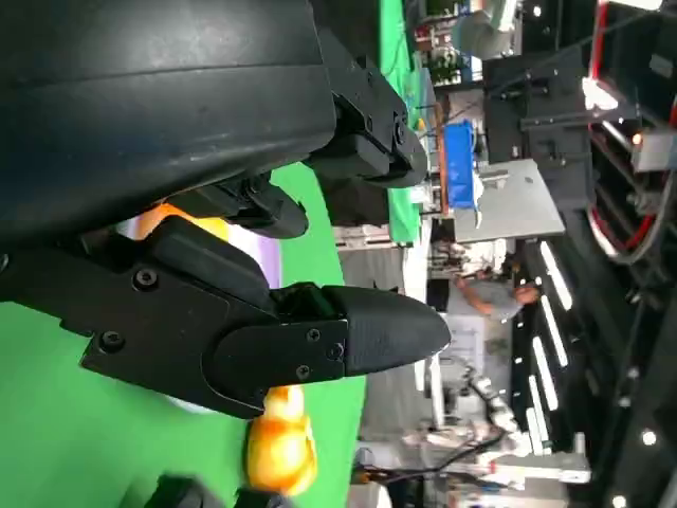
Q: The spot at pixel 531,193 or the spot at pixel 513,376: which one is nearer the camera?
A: The spot at pixel 531,193
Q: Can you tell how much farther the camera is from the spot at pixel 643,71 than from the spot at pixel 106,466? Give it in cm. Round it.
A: About 441 cm
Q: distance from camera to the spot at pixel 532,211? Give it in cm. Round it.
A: About 148 cm
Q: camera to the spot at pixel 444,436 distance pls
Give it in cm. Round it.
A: About 258 cm
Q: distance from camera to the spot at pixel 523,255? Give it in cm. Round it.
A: About 573 cm
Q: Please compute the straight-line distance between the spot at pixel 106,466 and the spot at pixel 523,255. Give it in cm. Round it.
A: About 608 cm
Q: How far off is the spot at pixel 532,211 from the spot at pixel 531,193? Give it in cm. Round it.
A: About 13 cm
